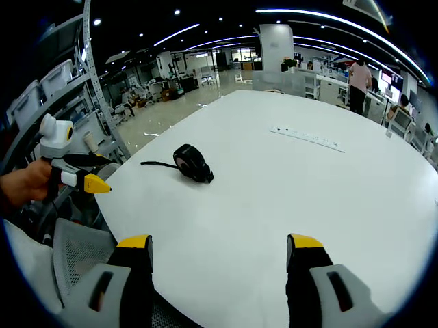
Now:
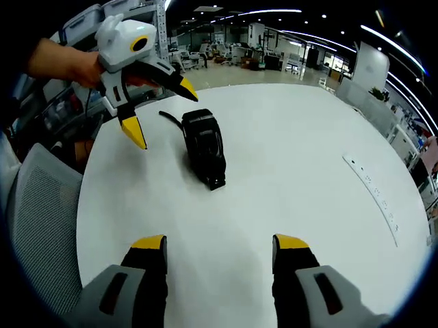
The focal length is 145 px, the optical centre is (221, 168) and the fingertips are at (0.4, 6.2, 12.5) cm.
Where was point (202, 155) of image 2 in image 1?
[197, 167]
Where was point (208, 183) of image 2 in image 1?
[206, 180]
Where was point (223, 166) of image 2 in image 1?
[208, 168]
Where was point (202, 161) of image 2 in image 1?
[198, 170]
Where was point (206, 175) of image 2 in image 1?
[203, 177]
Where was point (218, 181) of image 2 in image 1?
[210, 176]
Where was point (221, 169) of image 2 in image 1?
[208, 170]
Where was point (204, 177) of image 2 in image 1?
[202, 178]
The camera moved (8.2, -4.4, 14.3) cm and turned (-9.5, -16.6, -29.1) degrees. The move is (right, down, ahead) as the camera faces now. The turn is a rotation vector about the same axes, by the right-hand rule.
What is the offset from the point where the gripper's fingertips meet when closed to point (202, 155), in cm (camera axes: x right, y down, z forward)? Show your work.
Same point in image 1: (197, 167)
Lens distortion: small
Without the rotation = (197, 167) rotated by (9.5, 16.6, 29.1) degrees = (247, 142)
Disparity in x = 247 - 202 = 45 px
Pixels from centre = 247 - 221 = 26 px
Depth = (focal length * move right - pixels from centre * move ahead) / disparity = (145 * 8.2 - 26 * 14.3) / 45 = (1189 - 371.8) / 45 = 817.2 / 45 = 18.2 cm
Right of the camera = (x - centre x) * depth / focal length = (202 - 221) * 18.2 / 145 = -2.4 cm
Down from the camera = (y - centre y) * depth / focal length = (155 - 168) * 18.2 / 145 = -1.6 cm
Offset = (right, down, depth) - fingertips = (-2.4, -1.6, 18.2) - (0.4, 6.2, 12.5) = (-2.8, -7.8, 5.7) cm
Would closing now pinch that exact spot? no
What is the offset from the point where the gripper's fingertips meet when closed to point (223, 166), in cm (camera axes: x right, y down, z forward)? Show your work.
Same point in image 1: (208, 168)
Lens distortion: small
Without the rotation = (208, 168) rotated by (9.5, 16.6, 29.1) degrees = (257, 149)
Disparity in x = 257 - 223 = 34 px
Pixels from centre = 257 - 221 = 36 px
Depth = (focal length * move right - pixels from centre * move ahead) / disparity = (145 * 8.2 - 36 * 14.3) / 34 = (1189 - 514.8) / 34 = 674.2 / 34 = 19.8 cm
Right of the camera = (x - centre x) * depth / focal length = (223 - 221) * 19.8 / 145 = 0.3 cm
Down from the camera = (y - centre y) * depth / focal length = (166 - 168) * 19.8 / 145 = -0.3 cm
Offset = (right, down, depth) - fingertips = (0.3, -0.3, 19.8) - (0.4, 6.2, 12.5) = (-0.1, -6.5, 7.3) cm
Would closing now pinch that exact spot? no
